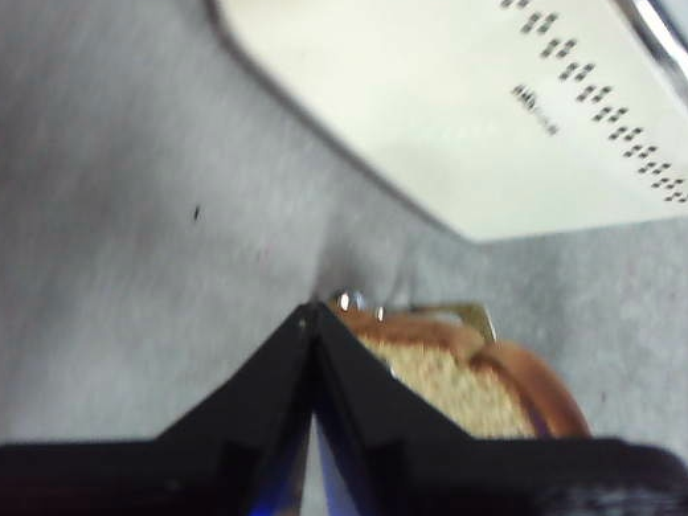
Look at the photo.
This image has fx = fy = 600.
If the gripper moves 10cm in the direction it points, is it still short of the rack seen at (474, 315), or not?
yep
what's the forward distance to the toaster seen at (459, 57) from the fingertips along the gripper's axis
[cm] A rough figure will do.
approximately 14cm
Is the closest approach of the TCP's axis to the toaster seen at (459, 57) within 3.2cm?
nope
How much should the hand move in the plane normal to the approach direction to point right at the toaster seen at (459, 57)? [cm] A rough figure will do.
right by 6cm, up by 4cm
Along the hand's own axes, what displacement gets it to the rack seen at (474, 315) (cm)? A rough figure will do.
right by 8cm, down by 9cm, forward by 16cm
